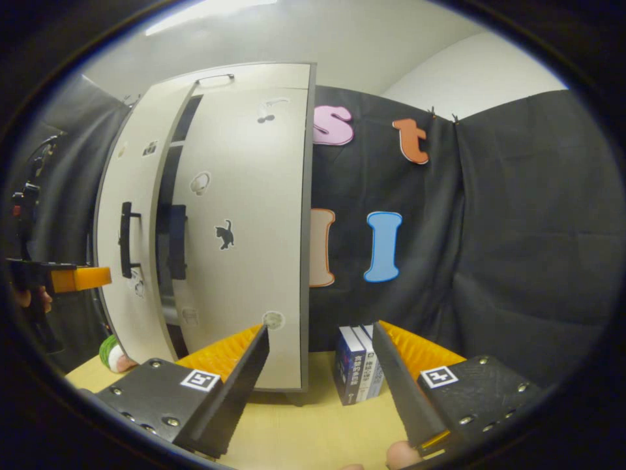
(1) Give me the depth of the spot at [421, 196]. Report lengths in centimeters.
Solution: 71.7
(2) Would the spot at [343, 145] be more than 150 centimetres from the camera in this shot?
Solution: no
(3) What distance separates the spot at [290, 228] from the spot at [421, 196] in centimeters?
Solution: 60.2
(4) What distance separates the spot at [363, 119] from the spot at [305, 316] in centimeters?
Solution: 80.9
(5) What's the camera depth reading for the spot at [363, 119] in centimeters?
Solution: 69.8
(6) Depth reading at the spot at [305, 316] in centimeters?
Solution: 36.6
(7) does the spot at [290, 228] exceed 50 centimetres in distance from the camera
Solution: no
